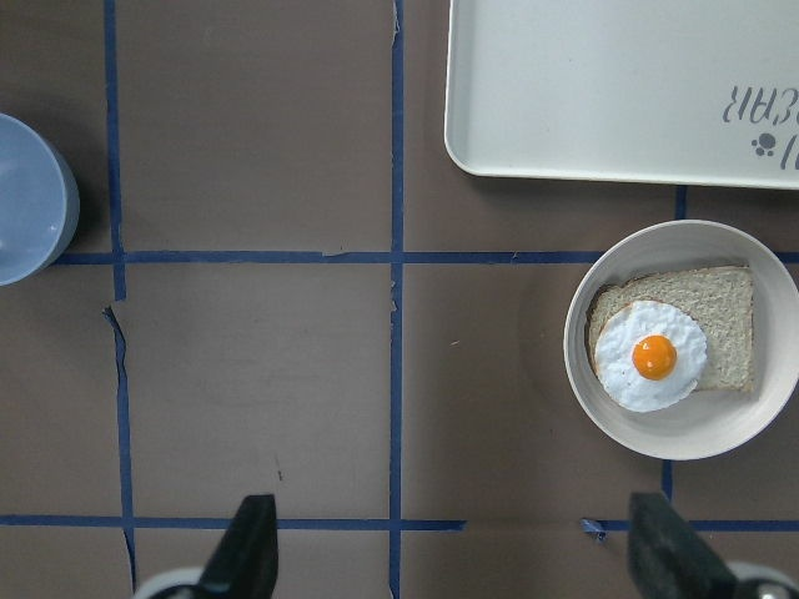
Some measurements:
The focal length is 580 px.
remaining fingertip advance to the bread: 32.0 centimetres
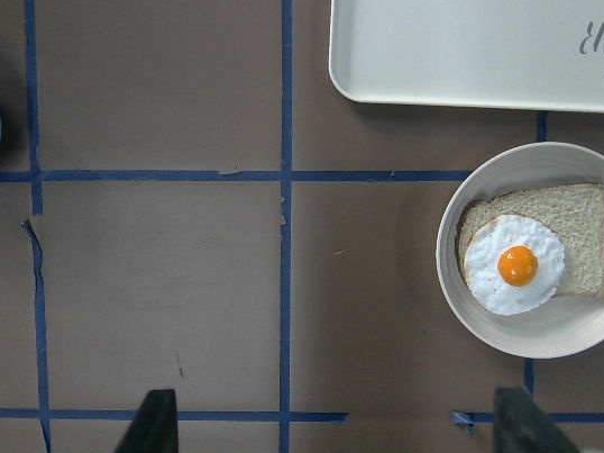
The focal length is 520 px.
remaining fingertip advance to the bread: 32.1 centimetres
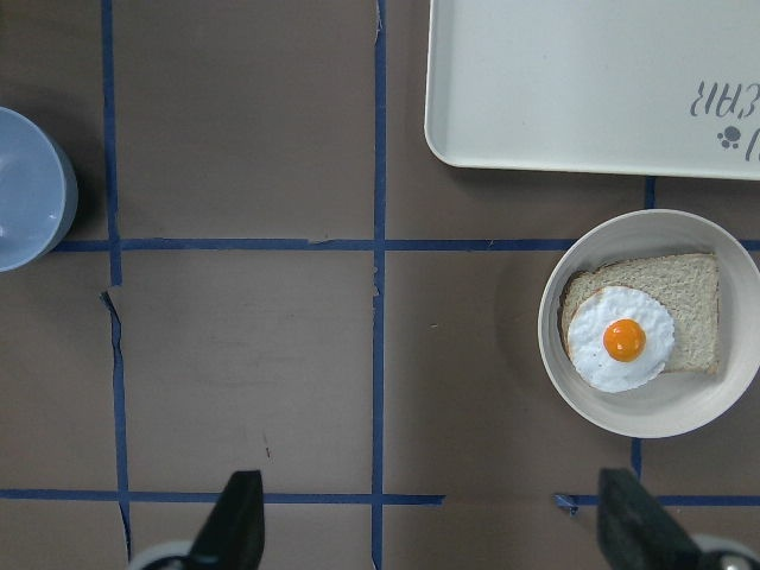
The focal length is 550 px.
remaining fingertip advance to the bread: 32.0 centimetres
